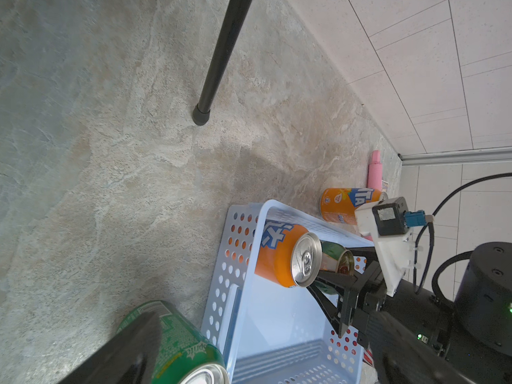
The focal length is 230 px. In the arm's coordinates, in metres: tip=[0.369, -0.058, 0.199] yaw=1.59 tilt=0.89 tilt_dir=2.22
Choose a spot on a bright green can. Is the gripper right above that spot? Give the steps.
Bright green can: at (179, 347)
Spot straight below the gripper: (134, 247)
Gap right in the image ≈ 0.007 m
Gap up in the image ≈ -0.055 m
Image right, in the arm's axes = (cos(yaw), sin(yaw)) = (cos(1.59), sin(1.59)) = (-0.019, 1.000)
Image up, in the arm's axes = (-sin(yaw), cos(yaw)) = (-1.000, -0.019)
Move = gap right × image right + gap up × image up = 0.007 × (-0.019, 1.000) + (-0.055) × (-1.000, -0.019) = (0.055, 0.008) m
Target = tip + move = (0.369, -0.058) + (0.055, 0.008) = (0.424, -0.050) m
Distance to move = √(0.055² + 0.008²) = 0.056 m
Lined up (within 0.02 m)? 0.056 ≥ 0.02, so no
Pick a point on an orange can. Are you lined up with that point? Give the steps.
Orange can: at (280, 256)
Spot straight below the gripper: (134, 247)
Gap right in the image ≈ 0.103 m
Gap up in the image ≈ -0.009 m
Image right, in the arm's axes = (cos(yaw), sin(yaw)) = (cos(1.59), sin(1.59)) = (-0.019, 1.000)
Image up, in the arm's axes = (-sin(yaw), cos(yaw)) = (-1.000, -0.019)
Move = gap right × image right + gap up × image up = 0.103 × (-0.019, 1.000) + (-0.009) × (-1.000, -0.019) = (0.007, 0.103) m
Target = tip + move = (0.369, -0.058) + (0.007, 0.103) = (0.376, 0.045) m
Distance to move = √(0.007² + 0.103²) = 0.103 m
Lined up (within 0.02 m)? 0.103 ≥ 0.02, so no
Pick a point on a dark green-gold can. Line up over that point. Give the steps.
Dark green-gold can: at (335, 260)
Spot straight below the gripper: (134, 247)
Gap right in the image ≈ 0.200 m
Gap up in the image ≈ -0.030 m
Image right, in the arm's axes = (cos(yaw), sin(yaw)) = (cos(1.59), sin(1.59)) = (-0.019, 1.000)
Image up, in the arm's axes = (-sin(yaw), cos(yaw)) = (-1.000, -0.019)
Move = gap right × image right + gap up × image up = 0.200 × (-0.019, 1.000) + (-0.030) × (-1.000, -0.019) = (0.026, 0.201) m
Target = tip + move = (0.369, -0.058) + (0.026, 0.201) = (0.395, 0.143) m
Distance to move = √(0.026² + 0.201²) = 0.203 m
Already lined up (within 0.02 m)? 0.203 ≥ 0.02, so no
